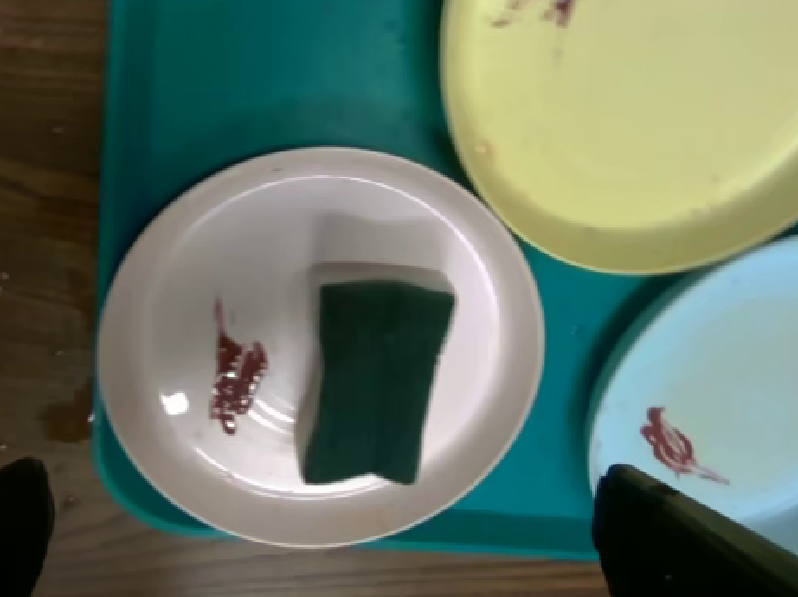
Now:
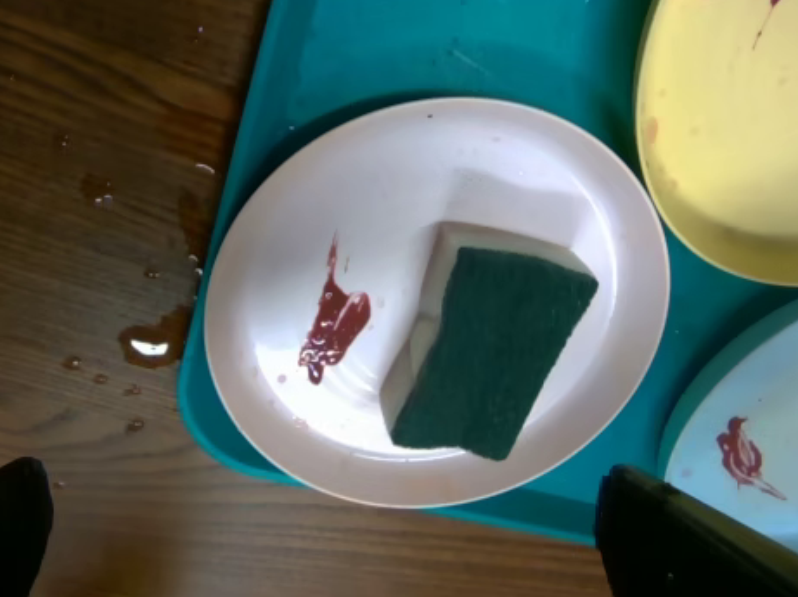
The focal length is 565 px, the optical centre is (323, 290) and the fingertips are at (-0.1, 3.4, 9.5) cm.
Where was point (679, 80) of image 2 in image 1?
[500, 103]
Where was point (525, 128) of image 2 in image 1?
[368, 168]
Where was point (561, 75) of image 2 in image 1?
[393, 115]
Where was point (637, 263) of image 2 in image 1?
[504, 274]
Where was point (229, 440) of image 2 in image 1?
[154, 503]
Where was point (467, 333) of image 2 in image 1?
[349, 366]
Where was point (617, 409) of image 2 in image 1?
[522, 416]
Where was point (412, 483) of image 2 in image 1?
[346, 519]
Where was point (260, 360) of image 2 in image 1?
[173, 420]
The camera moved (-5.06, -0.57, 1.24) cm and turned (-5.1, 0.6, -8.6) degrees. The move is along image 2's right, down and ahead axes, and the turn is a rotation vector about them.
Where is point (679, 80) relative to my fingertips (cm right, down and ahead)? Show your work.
In image 1: (500, 103)
Lens distortion: small
Corrected for the turn = (500, 103) rotated by (5.1, -0.6, 8.6) degrees = (530, 76)
Shift in x = 530 - 679 = -149 px
Pixels from centre = 530 - 323 = 207 px
Depth = (focal length * move right - pixels from centre * move ahead) / shift = (565 * (-5.06) - 207 * 1.24) / (-149) = (-2858.9 - 256.68) / (-149) = -3115.58 / (-149) = 20.9 cm
Right of the camera ≈ 13.4 cm
Down from the camera ≈ -7.9 cm
Offset = (right, down, depth) - fingertips = (13.4, -7.9, 20.9) - (-0.1, 3.4, 9.5) = (13.5, -11.3, 11.4) cm
Between the fingers? no
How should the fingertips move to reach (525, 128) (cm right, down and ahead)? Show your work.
In image 1: (368, 168)
Lens distortion: small
Corrected for the turn = (368, 168) rotated by (5.1, -0.6, 8.6) degrees = (385, 122)
Shift in x = 385 - 525 = -140 px
Pixels from centre = 385 - 323 = 62 px
Depth = (focal length * move right - pixels from centre * move ahead) / shift = (565 * (-5.06) - 62 * 1.24) / (-140) = (-2858.9 - 76.88) / (-140) = -2935.78 / (-140) = 21.0 cm
Right of the camera = (x - centre x) * depth / focal length = (525 - 323) * 21.0 / 565 = 7.5 cm
Down from the camera = (y - centre y) * depth / focal length = (128 - 290) * 21.0 / 565 = -6.0 cm
Offset = (right, down, depth) - fingertips = (7.5, -6.0, 21.0) - (-0.1, 3.4, 9.5) = (7.6, -9.4, 11.5) cm
Between the fingers? no
